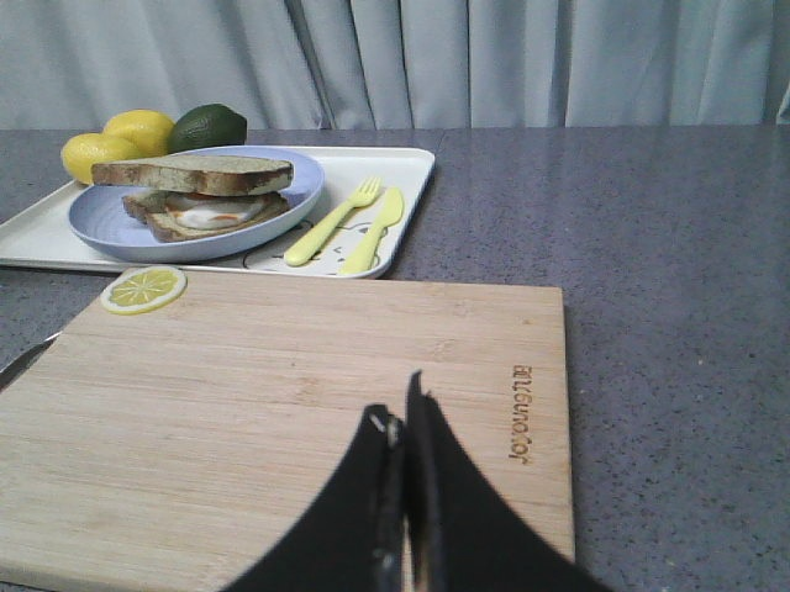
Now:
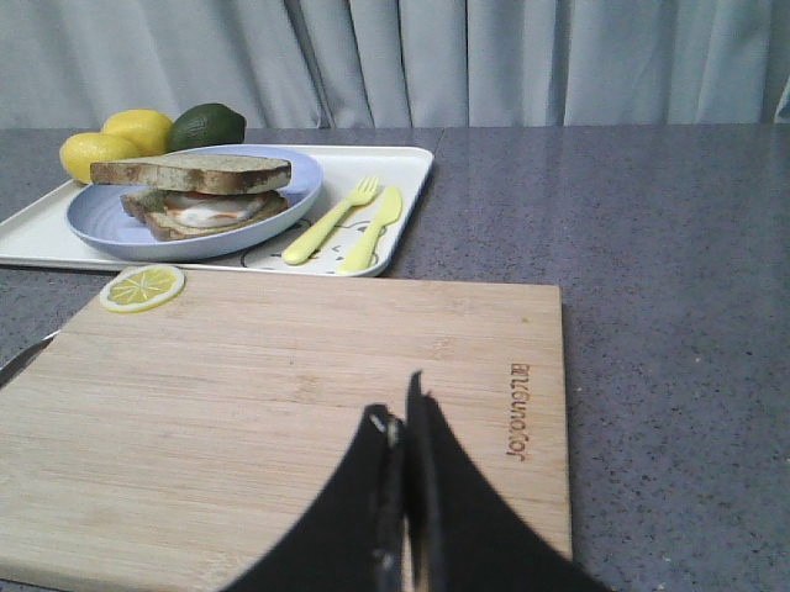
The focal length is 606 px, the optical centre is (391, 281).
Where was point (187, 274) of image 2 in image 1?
[188, 275]
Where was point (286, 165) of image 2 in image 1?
[288, 167]
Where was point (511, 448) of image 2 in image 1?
[513, 451]
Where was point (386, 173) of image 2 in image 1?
[388, 174]
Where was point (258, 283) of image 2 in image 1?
[259, 284]
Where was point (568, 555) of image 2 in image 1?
[571, 558]
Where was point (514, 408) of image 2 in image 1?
[516, 411]
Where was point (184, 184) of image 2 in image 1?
[185, 185]
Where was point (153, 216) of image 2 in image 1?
[155, 217]
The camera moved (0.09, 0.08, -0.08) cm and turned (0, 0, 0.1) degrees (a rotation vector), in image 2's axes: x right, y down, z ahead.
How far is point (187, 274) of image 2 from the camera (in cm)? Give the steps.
In image 1: (188, 275)
Lens distortion: small
Without the rotation = (188, 275) rotated by (0, 0, -0.1) degrees = (188, 275)
Disparity in x = 188 - 187 = 1 px, too small to triangulate
Depth ≈ 46.2 cm
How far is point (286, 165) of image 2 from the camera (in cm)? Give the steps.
In image 1: (288, 167)
Lens distortion: small
Without the rotation = (288, 167) rotated by (0, 0, -0.1) degrees = (288, 167)
Disparity in x = 288 - 286 = 2 px, too small to triangulate
Depth ≈ 53.1 cm
